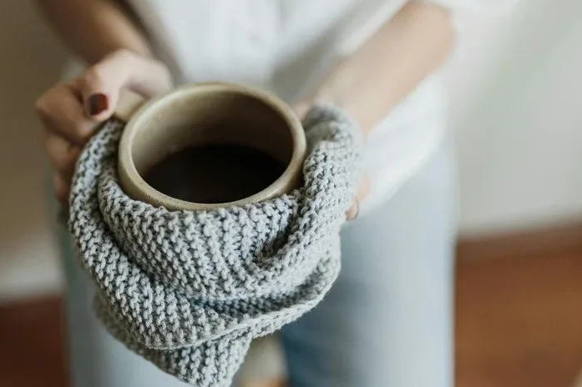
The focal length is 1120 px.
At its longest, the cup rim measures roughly 3.7in.
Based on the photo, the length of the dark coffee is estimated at 2.9in.
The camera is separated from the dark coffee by 23.8in.
